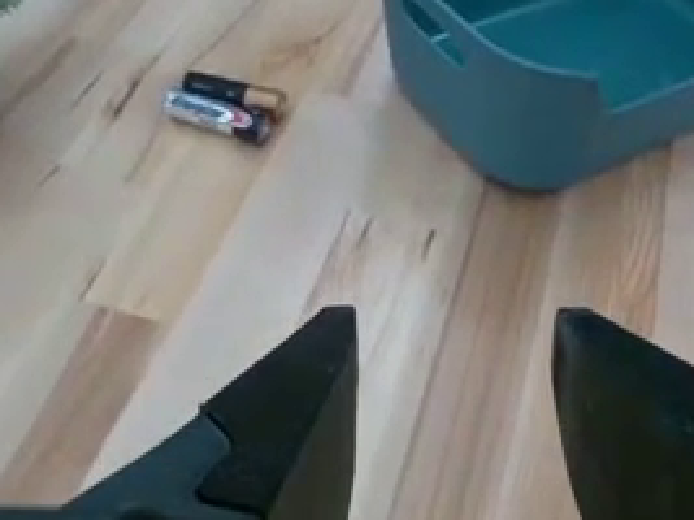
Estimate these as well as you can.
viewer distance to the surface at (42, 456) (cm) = 28.4
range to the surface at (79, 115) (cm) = 39.3
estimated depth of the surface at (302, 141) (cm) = 38.3
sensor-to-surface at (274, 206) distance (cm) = 35.8
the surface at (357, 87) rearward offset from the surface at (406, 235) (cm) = 6.1
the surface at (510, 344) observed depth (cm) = 31.3
